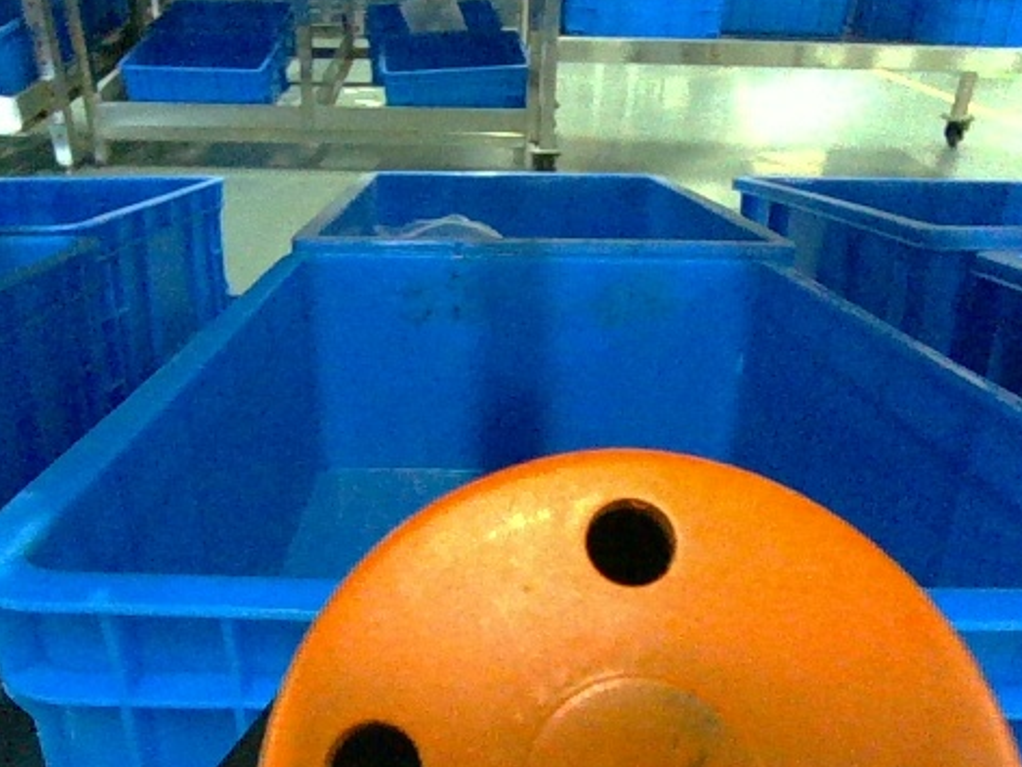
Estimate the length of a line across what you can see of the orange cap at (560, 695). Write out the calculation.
Actual span ~ 5.6 cm
Endpoints: (280, 695), (992, 695)
Span in pixels = 992 - 280 = 712 px
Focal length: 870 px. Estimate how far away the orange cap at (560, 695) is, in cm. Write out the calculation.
Depth = focal length * actual span / span in pixels = 870 * 5.6 / 712 = 6.8 cm
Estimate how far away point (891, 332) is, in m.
0.41
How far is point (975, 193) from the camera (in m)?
1.03
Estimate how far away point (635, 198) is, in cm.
102.6
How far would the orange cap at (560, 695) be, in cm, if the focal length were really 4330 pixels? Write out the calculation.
Depth = focal length * actual span / span in pixels = 4330 * 5.6 / 712 = 34.1 cm
